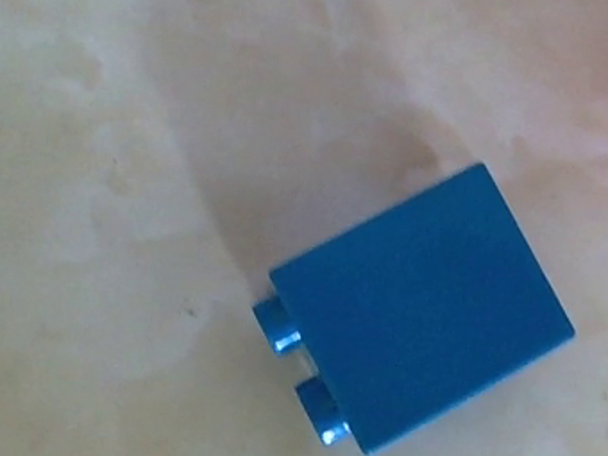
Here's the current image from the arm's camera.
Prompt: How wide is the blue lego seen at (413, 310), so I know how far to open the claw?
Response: 41 millimeters

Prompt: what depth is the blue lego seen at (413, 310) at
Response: 117 millimeters

